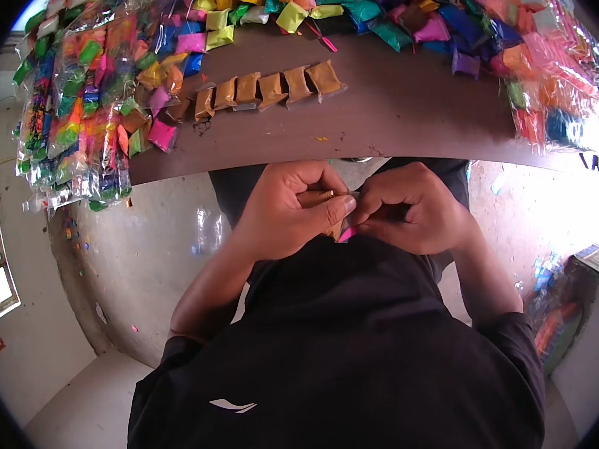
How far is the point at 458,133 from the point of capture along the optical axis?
30.3 centimetres

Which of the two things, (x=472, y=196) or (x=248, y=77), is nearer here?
(x=248, y=77)

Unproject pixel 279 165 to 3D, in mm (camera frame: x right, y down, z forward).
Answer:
(-19, -53, 203)

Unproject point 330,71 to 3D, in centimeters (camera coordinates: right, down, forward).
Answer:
(4.7, -24.0, 30.1)

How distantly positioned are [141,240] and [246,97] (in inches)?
57.30

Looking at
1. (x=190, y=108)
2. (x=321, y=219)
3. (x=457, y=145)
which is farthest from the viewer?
(x=190, y=108)

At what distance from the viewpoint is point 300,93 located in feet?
1.06

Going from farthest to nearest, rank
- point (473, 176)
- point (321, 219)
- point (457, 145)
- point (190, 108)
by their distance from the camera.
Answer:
point (473, 176), point (190, 108), point (457, 145), point (321, 219)

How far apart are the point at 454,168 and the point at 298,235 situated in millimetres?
389

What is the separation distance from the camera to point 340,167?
0.97m

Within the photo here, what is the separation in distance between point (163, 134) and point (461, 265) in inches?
22.51

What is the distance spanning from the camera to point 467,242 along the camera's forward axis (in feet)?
0.66

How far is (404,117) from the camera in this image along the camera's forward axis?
0.32 metres

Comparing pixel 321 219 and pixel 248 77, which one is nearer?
pixel 321 219

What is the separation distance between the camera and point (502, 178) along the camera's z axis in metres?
0.82

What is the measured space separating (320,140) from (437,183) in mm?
216

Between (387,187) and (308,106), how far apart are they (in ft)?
0.74

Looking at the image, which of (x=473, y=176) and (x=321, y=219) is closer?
(x=321, y=219)

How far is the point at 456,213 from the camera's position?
0.19m

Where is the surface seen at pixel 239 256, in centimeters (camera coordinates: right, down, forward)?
(-6.0, 3.2, 22.3)

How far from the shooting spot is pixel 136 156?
42.4 cm

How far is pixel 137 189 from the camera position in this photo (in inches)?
49.28

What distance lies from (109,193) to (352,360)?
583 millimetres
